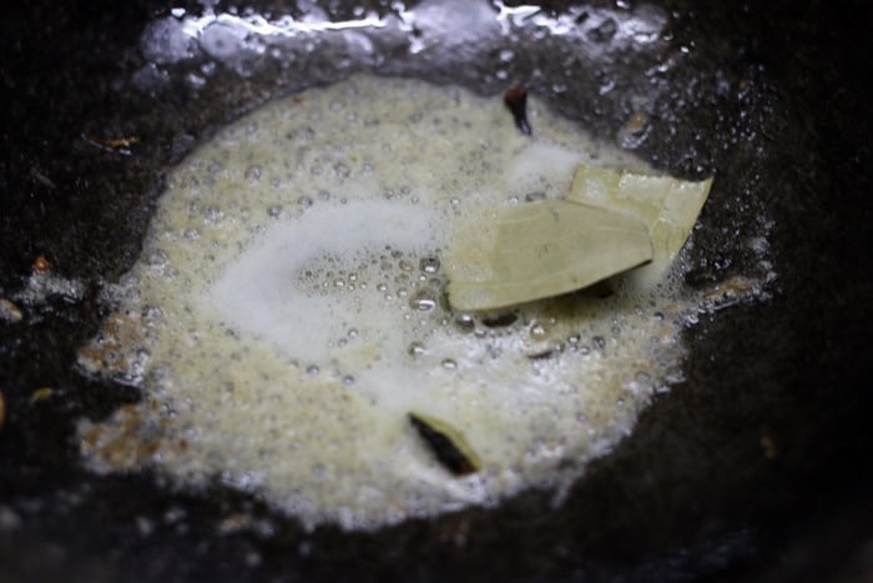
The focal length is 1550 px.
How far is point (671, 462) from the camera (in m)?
0.299
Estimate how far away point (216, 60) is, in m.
0.366
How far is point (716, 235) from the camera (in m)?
0.333
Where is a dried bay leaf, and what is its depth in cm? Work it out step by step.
Position in the image: (540, 252)
Opposite edges: (448, 272), (647, 230)
Apparent size = sqrt((647 - 448)**2 + (272 - 230)**2) = 203 px
Actual size ~ 4.2 cm
Distance = focal length * actual size / apparent size = 1550 * 4.2 / 203 = 32.1 cm
